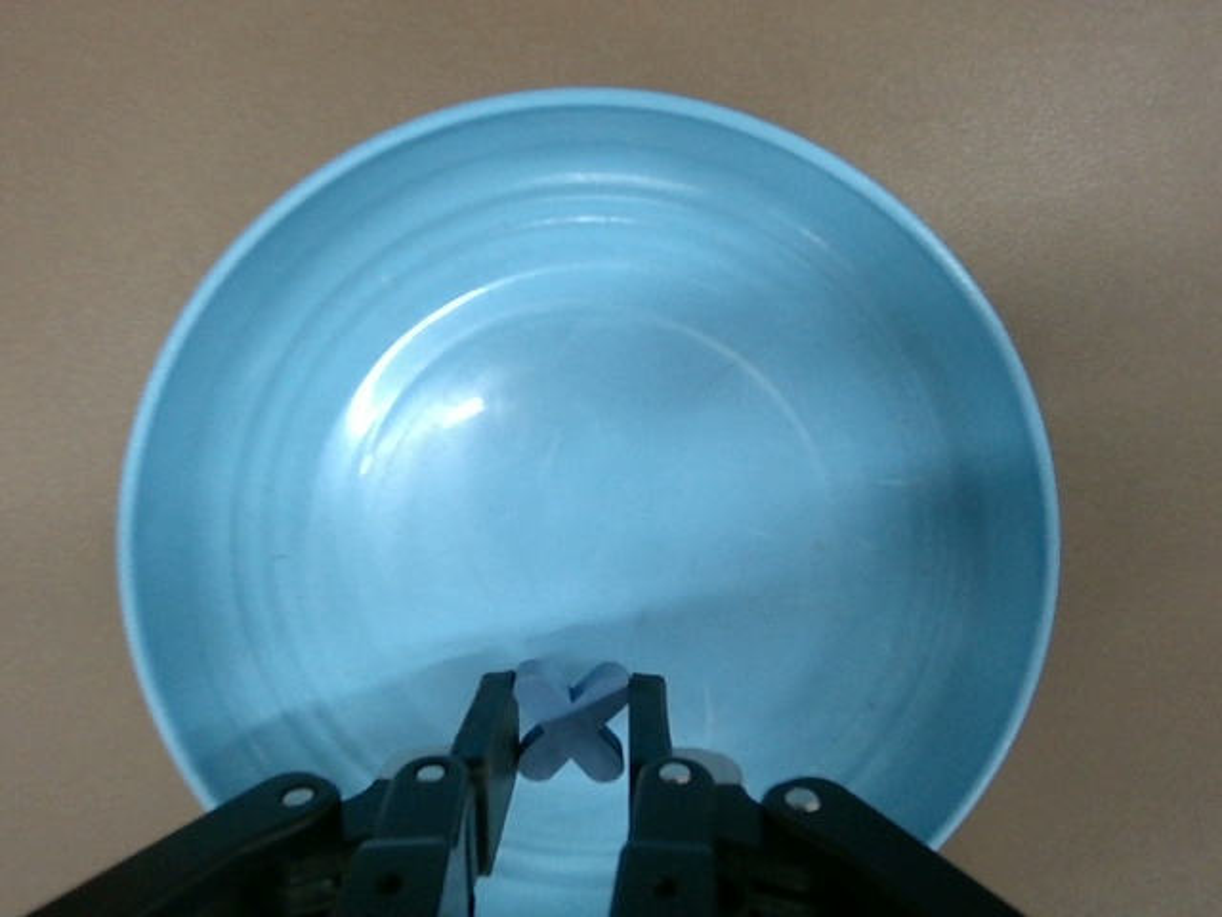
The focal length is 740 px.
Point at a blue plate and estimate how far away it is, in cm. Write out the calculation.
Location: (210, 363)
Opposite edges: (133, 431), (1055, 484)
Size in the image = sqrt((1055 - 133)^2 + (484 - 431)^2) = 924 px
Physical size ≈ 19.1 cm
Depth = focal length * physical size / size in the image = 740 * 19.1 / 924 = 15.3 cm
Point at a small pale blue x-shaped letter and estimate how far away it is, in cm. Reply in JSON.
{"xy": [573, 719], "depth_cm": 15.4}
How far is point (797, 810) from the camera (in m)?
0.108
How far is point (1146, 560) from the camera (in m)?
0.186
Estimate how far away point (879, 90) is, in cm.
16.9
